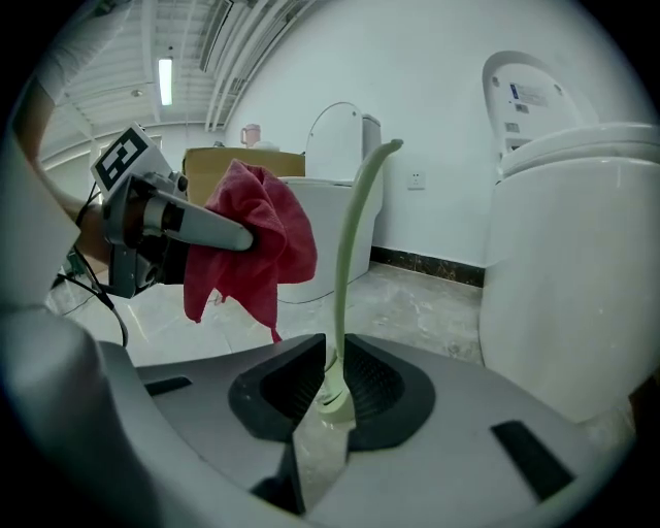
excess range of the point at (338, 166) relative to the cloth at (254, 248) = 48 cm.
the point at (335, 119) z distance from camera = 56 cm.
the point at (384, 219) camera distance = 81 cm.
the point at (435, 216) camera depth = 62 cm.
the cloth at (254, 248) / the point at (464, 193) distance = 77 cm.
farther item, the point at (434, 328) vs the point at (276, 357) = The point at (434, 328).
